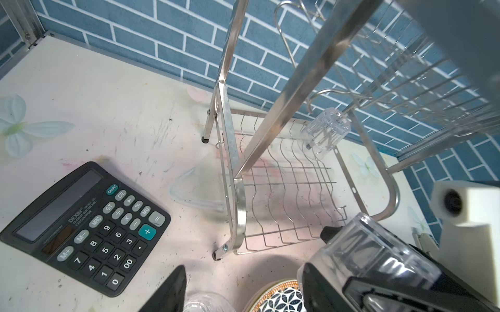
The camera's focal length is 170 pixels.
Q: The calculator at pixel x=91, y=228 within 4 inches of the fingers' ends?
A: Nope.
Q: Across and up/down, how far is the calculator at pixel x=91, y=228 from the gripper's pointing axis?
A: Left 8.1 inches / down 3.3 inches.
